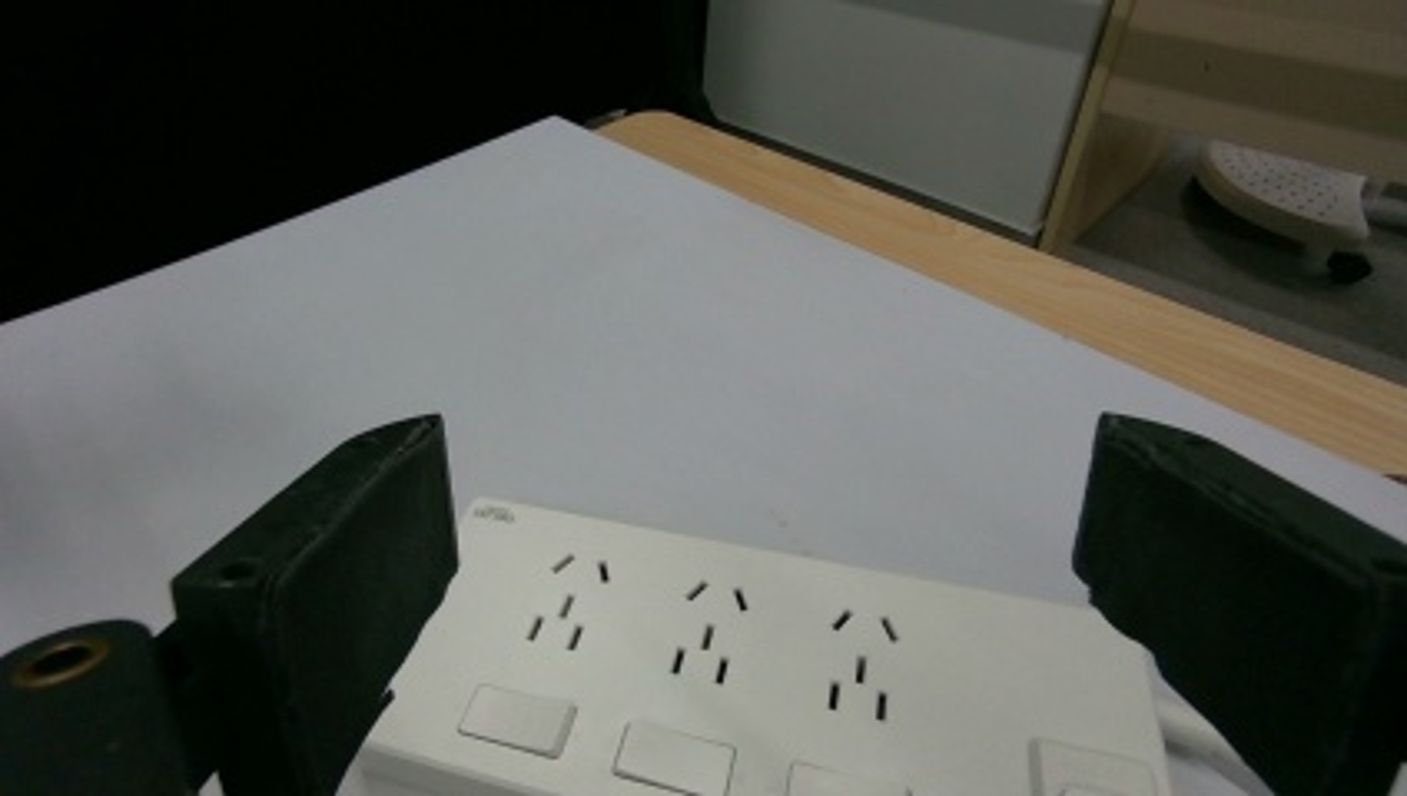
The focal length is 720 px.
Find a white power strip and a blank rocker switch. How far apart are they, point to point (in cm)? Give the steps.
White power strip: pixel (642, 661), depth ≈ 20.3 cm
Blank rocker switch: pixel (516, 721), depth ≈ 19.2 cm
Gap in the image plane ≈ 3.5 cm
Depth gap = 20.3 - 19.2 = 1.1 cm
Distance = sqrt(gap in the image plane^2 + depth gap^2) = sqrt(3.5^2 + 1.1^2) = 3.7 cm
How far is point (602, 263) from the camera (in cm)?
40.0
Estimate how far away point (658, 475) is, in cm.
28.6
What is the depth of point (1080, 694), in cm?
19.1
